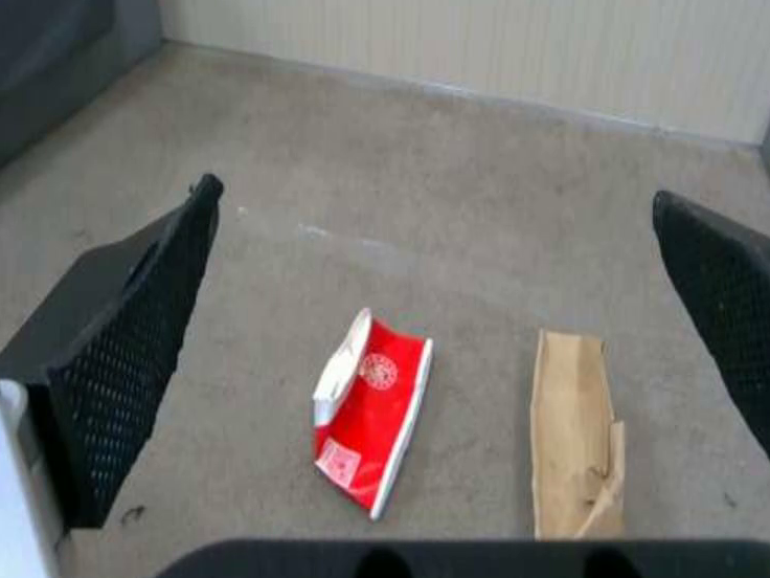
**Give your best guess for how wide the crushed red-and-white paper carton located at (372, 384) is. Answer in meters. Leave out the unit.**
0.101

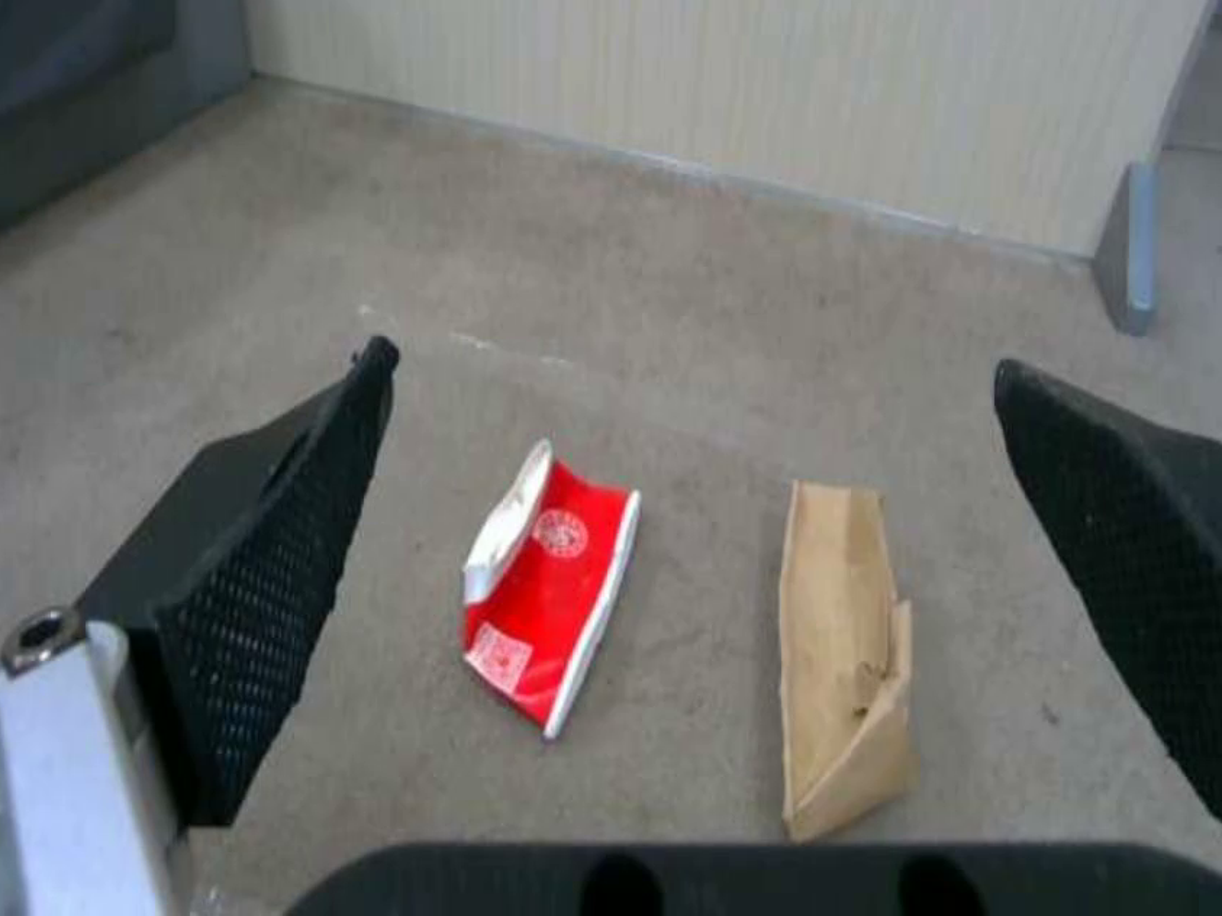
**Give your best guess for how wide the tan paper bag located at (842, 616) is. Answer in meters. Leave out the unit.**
0.076

